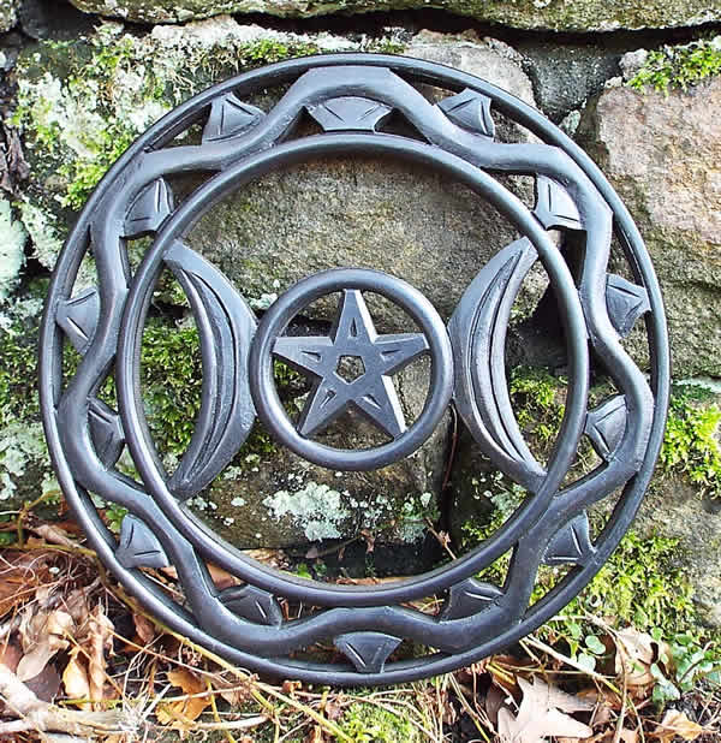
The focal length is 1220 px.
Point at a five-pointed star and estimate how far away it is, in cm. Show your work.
Location: (362, 387)
Edge pixels: (313, 382), (427, 342)
Apparent size = √((427 - 313)² + (382 - 342)²) = 121 px
Real size ≈ 7.7 cm
Distance from the camera = focal length × real size / apparent size = 1220 × 7.7 / 121 = 77.6 cm
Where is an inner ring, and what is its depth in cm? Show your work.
Location: (135, 336)
Edge pixels: (347, 606), (351, 134)
Apparent size = √((351 - 347)² + (606 - 134)²) = 472 px
Real size ≈ 30.3 cm
Distance from the camera = focal length × real size / apparent size = 1220 × 30.3 / 472 = 78.3 cm
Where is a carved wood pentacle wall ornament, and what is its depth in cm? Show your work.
Location: (376, 352)
Edge pixels: (45, 357), (665, 376)
Apparent size = √((665 - 45)² + (376 - 357)²) = 620 px
Real size ≈ 40.0 cm
Distance from the camera = focal length × real size / apparent size = 1220 × 40.0 / 620 = 78.7 cm
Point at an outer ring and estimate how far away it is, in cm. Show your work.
Location: (433, 78)
Edge pixels: (53, 453), (654, 285)
Apparent size = √((654 - 53)² + (453 - 285)²) = 624 px
Real size ≈ 40.4 cm
Distance from the camera = focal length × real size / apparent size = 1220 × 40.4 / 624 = 79.0 cm
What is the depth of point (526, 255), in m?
0.781
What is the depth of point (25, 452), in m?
0.883
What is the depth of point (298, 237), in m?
0.828
